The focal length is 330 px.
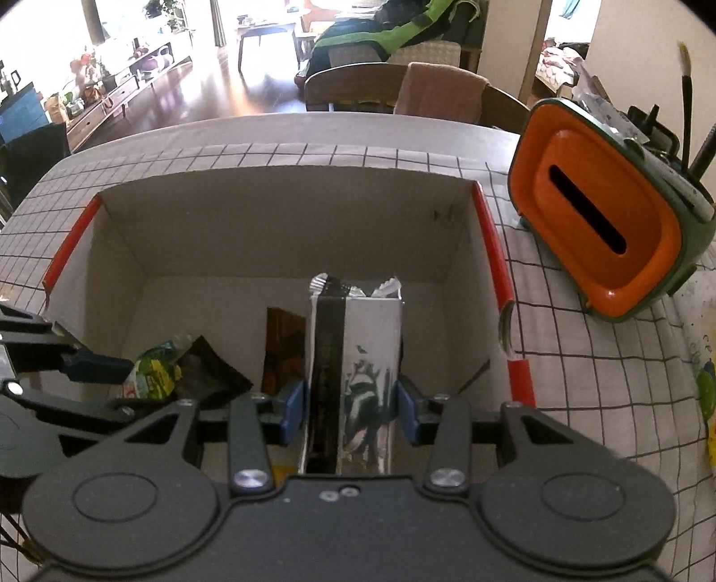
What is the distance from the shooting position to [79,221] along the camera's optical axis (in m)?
0.173

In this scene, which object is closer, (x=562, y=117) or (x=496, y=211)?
(x=562, y=117)

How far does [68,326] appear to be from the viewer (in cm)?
16.4

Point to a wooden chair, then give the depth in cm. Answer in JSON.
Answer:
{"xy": [354, 85], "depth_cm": 53.6}

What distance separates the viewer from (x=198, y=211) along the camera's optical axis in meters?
0.215

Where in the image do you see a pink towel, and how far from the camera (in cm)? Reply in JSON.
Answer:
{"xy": [436, 92], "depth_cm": 50.7}

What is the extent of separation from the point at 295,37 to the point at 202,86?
1012mm

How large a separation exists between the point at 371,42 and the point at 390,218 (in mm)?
1516

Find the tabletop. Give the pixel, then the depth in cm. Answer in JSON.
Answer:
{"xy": [582, 358], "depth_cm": 22.9}

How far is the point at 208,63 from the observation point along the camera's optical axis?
2893 mm

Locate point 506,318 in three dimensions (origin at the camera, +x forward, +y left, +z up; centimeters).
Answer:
(14.0, -7.1, -0.6)

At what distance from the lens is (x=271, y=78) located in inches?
94.40

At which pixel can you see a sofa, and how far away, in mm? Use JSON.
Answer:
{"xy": [421, 52], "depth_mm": 1266}

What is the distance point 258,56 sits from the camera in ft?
9.074

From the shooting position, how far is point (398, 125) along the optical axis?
414mm

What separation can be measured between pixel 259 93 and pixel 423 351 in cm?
274.6

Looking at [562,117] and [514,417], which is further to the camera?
[562,117]

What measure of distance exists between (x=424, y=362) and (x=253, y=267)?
151mm

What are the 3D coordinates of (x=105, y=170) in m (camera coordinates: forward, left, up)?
(0.396, 0.395, 0.216)

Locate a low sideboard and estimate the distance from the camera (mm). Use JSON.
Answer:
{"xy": [117, 99], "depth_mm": 1936}

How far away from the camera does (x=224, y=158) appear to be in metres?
0.379

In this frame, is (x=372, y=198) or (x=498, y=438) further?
(x=372, y=198)
